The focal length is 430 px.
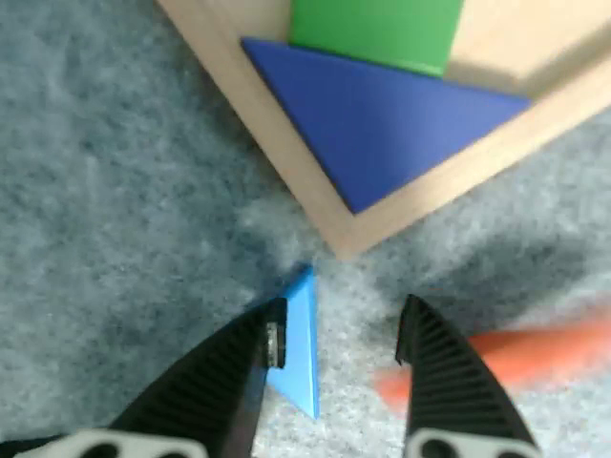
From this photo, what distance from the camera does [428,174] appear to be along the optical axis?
106 millimetres

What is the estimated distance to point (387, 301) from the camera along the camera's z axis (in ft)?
0.418

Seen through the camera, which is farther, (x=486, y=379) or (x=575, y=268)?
(x=575, y=268)

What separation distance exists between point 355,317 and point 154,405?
65 millimetres

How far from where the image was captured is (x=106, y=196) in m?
0.114

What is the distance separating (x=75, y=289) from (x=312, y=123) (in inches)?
3.33

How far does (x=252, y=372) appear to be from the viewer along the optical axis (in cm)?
9.8

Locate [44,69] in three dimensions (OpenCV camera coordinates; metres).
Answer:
(-0.065, -0.038, 0.103)

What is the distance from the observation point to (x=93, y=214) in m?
0.116

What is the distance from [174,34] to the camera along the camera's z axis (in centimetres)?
10.0

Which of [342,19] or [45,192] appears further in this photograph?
[45,192]

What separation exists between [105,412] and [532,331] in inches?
5.29

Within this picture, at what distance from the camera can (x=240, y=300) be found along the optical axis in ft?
0.414

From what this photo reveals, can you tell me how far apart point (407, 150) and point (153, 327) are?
0.295 feet

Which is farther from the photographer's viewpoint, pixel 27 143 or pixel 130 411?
pixel 27 143

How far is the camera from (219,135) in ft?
0.355

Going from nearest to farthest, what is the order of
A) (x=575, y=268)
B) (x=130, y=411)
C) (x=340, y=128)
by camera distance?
(x=130, y=411), (x=340, y=128), (x=575, y=268)

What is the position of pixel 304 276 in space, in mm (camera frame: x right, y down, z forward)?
(-3, 13, 120)

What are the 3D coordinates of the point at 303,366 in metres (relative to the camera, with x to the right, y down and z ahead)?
(-0.004, 0.041, 0.128)

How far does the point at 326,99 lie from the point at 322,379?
8.8cm

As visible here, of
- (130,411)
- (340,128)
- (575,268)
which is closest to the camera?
(130,411)

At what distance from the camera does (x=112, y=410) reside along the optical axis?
0.464 ft

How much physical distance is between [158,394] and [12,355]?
0.267ft
